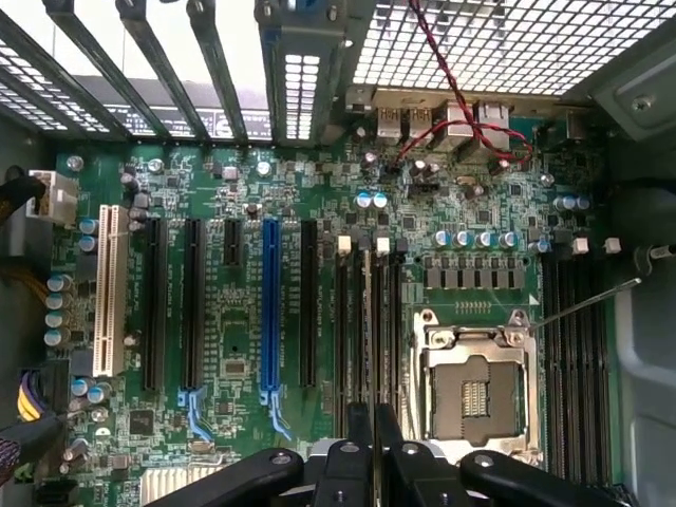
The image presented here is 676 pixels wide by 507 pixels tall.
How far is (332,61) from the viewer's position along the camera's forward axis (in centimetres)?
14.7

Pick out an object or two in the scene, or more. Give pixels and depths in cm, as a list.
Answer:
- open silver processor socket (474,396): 23.6 cm
- motherboard (232,348): 22.4 cm
- ram (368,339): 23.0 cm

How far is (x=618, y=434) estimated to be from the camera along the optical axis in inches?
9.60

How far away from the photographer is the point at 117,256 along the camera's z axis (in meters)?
0.21

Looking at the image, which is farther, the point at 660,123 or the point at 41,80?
the point at 660,123

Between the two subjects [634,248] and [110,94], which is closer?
[110,94]

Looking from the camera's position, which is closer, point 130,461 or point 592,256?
point 130,461

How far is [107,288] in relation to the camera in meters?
0.21

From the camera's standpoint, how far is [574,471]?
24.0 centimetres

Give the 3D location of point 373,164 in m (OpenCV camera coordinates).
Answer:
(0.021, -0.053, 0.236)

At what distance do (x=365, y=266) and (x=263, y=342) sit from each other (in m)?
0.07

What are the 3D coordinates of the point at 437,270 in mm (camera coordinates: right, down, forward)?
(57, 7, 234)

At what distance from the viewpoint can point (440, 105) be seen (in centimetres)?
22.4

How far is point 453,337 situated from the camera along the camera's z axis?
0.24 meters

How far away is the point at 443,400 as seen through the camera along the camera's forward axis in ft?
0.77

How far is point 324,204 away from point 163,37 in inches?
4.75

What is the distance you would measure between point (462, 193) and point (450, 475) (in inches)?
7.32

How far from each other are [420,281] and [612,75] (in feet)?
0.45
